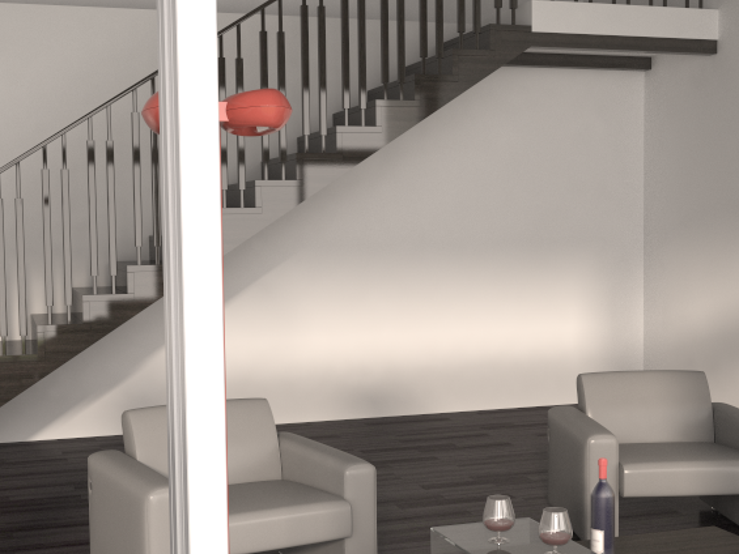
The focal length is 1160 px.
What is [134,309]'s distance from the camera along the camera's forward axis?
725 centimetres

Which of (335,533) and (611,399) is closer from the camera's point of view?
(335,533)

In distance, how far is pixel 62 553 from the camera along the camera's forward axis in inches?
206

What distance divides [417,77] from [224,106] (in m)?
5.16

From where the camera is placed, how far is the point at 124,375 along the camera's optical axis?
8.23 meters

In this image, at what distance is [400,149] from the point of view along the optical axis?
8.81 metres

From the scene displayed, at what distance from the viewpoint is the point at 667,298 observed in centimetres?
919

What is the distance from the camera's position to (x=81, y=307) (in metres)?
7.21

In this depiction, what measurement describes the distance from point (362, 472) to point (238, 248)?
4.15 meters

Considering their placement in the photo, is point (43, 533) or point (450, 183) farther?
point (450, 183)

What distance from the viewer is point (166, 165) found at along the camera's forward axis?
1.66 meters

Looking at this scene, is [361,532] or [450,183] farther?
[450,183]

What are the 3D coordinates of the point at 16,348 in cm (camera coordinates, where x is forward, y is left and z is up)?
(744, 227, -46)

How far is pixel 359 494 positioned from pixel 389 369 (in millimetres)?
4338

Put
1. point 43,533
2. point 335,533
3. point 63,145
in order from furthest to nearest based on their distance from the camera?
1. point 63,145
2. point 43,533
3. point 335,533

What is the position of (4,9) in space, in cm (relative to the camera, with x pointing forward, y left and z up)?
(788, 247, 181)

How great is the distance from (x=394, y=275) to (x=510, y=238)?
1011 millimetres

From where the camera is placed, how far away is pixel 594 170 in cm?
934

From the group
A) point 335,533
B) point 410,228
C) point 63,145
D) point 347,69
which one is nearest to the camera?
point 335,533

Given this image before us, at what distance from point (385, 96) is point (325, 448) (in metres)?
3.52

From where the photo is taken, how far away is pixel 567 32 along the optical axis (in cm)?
811

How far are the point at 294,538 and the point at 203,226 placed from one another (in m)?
2.93

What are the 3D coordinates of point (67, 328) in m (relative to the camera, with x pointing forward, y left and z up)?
(7.11, 1.86, -0.32)
